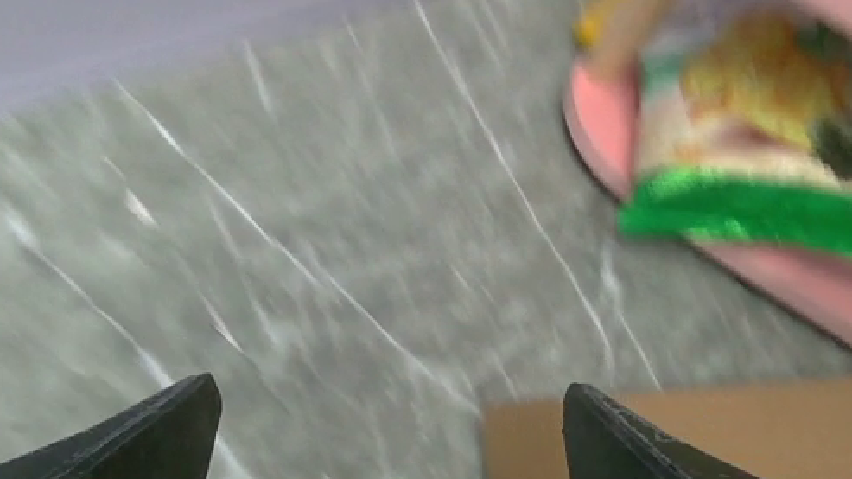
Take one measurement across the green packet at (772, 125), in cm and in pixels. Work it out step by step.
Actual size: about 15.6 cm
Edge pixels: (758, 243), (787, 3)
Size in the image = sqrt((787 - 758)^2 + (243 - 3)^2) = 242 px
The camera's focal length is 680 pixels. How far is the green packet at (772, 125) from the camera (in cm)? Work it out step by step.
Depth = focal length * actual size / size in the image = 680 * 15.6 / 242 = 43.8 cm
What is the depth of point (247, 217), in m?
0.40
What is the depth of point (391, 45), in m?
0.50
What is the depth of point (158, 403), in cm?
12.3
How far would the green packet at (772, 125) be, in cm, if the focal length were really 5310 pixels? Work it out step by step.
Depth = focal length * actual size / size in the image = 5310 * 15.6 / 242 = 342.3 cm
